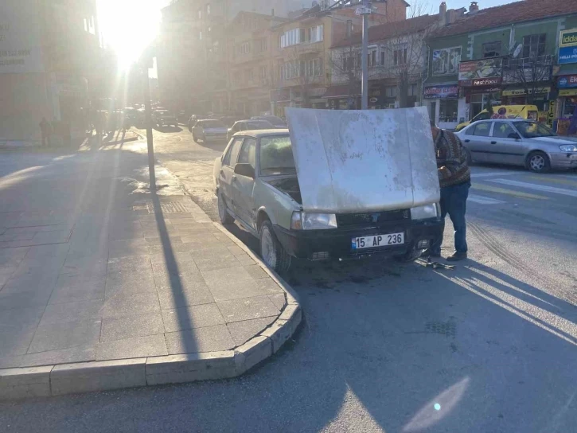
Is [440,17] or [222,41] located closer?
[440,17]

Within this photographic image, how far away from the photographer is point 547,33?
28.3m

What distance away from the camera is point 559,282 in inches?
208

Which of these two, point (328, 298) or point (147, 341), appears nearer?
point (147, 341)

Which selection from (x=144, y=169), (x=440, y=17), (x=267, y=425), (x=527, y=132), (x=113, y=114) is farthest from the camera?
(x=113, y=114)

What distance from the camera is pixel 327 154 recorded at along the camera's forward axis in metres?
5.21

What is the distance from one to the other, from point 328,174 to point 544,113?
92.7 ft

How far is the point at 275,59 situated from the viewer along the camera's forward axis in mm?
52157

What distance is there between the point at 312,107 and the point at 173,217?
3956 cm

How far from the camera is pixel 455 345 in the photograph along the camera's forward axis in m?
3.92

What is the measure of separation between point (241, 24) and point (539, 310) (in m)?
59.1

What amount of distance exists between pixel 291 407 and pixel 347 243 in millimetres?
2198

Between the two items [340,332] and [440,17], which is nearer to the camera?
[340,332]

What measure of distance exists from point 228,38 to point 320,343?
62.8m

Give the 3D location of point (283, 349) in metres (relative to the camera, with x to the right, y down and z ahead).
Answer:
(-0.04, 1.09, 3.94)

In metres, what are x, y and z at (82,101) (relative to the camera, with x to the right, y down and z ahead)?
(-17.06, -9.52, 39.76)

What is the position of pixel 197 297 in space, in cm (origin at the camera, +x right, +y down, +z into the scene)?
(-89, 80, 474)

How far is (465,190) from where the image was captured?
6.03m

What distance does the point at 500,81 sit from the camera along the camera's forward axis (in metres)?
29.7

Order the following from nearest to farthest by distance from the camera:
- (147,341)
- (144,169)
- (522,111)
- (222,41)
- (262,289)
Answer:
(147,341)
(262,289)
(144,169)
(522,111)
(222,41)

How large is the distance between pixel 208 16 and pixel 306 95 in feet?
101

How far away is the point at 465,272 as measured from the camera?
572 centimetres

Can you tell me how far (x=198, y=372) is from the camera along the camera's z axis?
348cm
